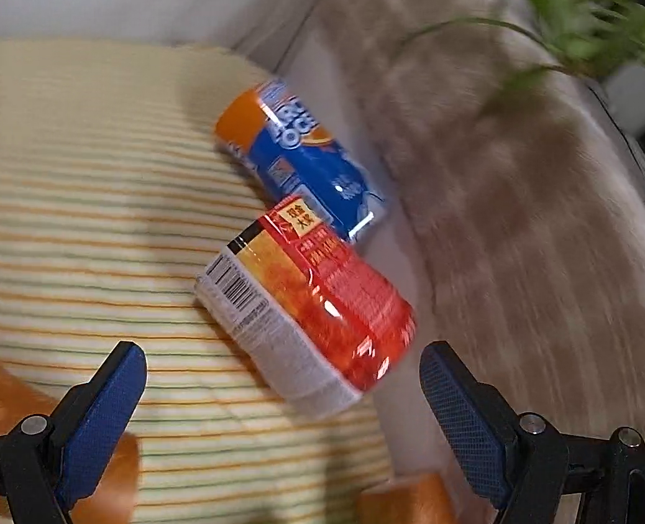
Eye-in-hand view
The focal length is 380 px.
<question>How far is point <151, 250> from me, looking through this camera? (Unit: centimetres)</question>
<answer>20.2 centimetres from the camera.</answer>
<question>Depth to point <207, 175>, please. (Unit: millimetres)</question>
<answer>Close to 243 millimetres.</answer>
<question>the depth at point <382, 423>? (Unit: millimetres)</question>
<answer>That's 236 millimetres.</answer>
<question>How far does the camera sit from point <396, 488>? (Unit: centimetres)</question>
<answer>It's roughly 17.1 centimetres from the lens.</answer>
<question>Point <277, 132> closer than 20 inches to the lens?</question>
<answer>yes</answer>
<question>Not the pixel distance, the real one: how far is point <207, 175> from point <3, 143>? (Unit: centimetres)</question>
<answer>14.4 centimetres or so.</answer>
